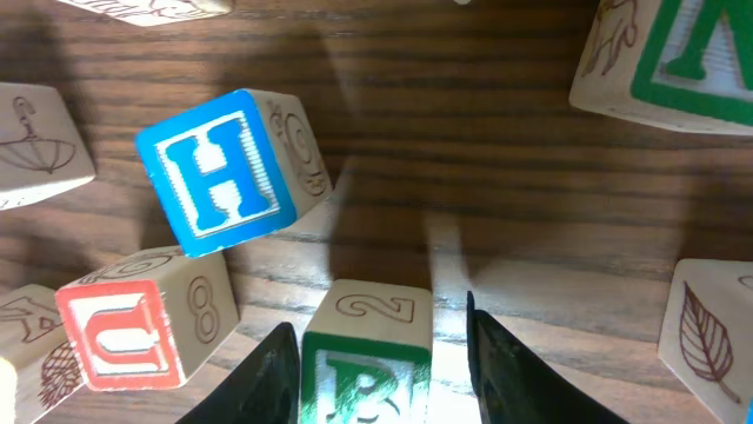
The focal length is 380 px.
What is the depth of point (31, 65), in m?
0.117
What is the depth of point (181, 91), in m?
0.112
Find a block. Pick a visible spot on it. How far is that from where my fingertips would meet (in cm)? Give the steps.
Where the fingertips would meet: pixel (372, 350), depth ≈ 9.5 cm
Block: pixel (231, 157), depth ≈ 8.2 cm
Forward = object depth - fingertip depth = 8.2 - 9.5 = -1.3 cm
Right of the fingertips ≈ -3.0 cm
Down from the fingertips ≈ -4.6 cm
Straight-line distance = sqrt(forward^2 + right^2 + down^2) = sqrt((-1.3)^2 + (-3.0)^2 + (-4.6)^2) = 5.6 cm
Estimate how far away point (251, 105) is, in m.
0.079
